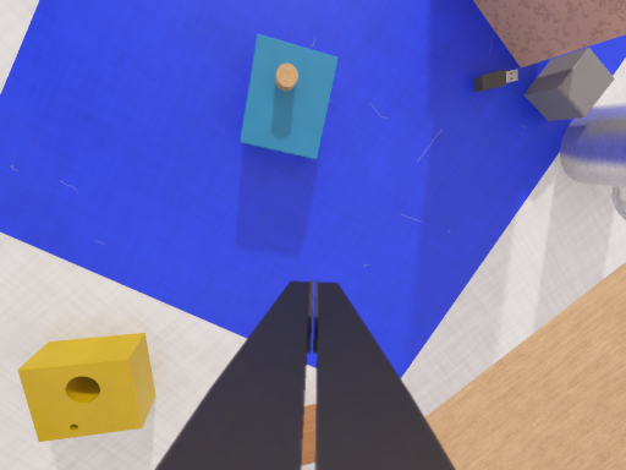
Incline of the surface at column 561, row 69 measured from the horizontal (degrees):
90
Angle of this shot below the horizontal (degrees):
73
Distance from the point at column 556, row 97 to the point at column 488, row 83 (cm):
5
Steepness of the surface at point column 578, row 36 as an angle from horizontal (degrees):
90
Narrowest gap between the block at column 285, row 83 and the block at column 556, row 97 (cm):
16
